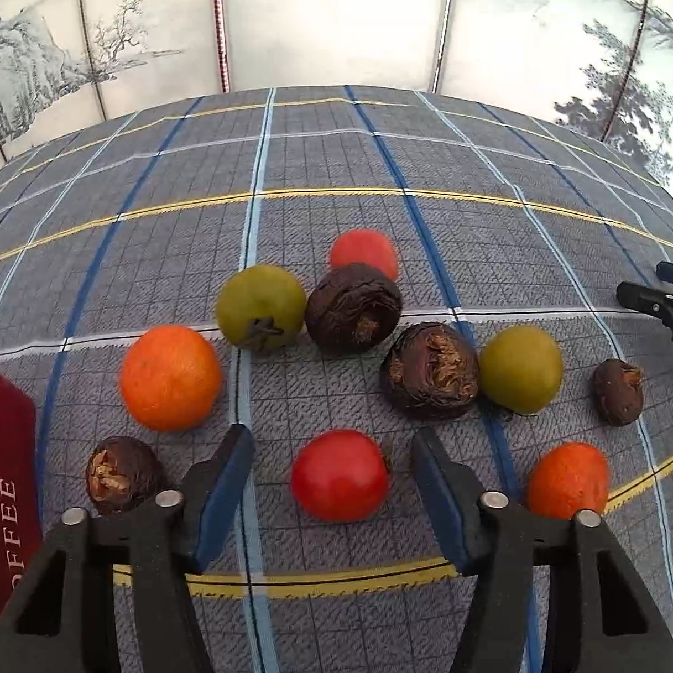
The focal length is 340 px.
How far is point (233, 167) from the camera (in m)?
0.23
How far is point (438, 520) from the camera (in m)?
0.08
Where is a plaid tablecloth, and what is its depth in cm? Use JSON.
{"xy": [329, 152], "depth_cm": 24.8}
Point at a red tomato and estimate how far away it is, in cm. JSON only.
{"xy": [338, 475], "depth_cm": 9.3}
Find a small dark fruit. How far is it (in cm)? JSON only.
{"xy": [617, 391], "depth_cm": 11.9}
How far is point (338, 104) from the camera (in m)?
0.33
